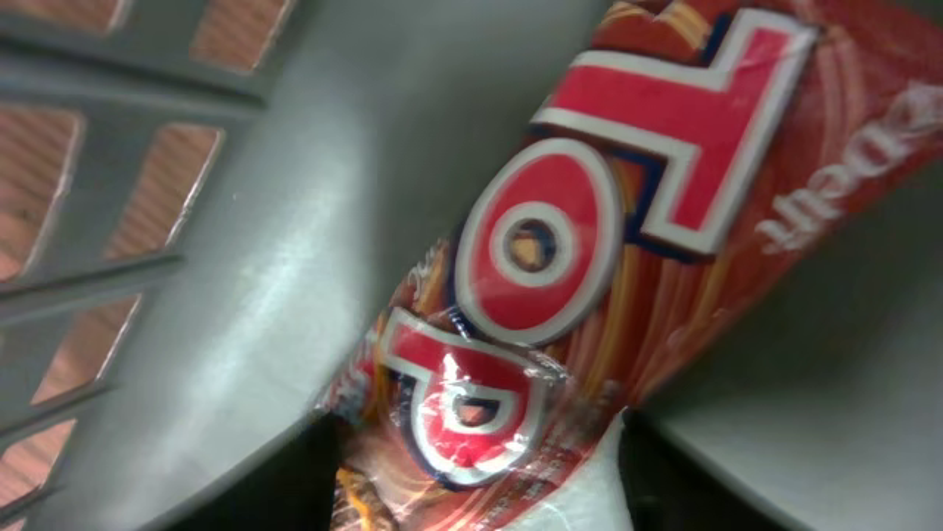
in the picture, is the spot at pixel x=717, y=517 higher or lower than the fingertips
lower
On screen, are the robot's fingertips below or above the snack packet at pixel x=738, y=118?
below
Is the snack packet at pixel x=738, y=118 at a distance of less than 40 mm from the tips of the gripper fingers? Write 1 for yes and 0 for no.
0
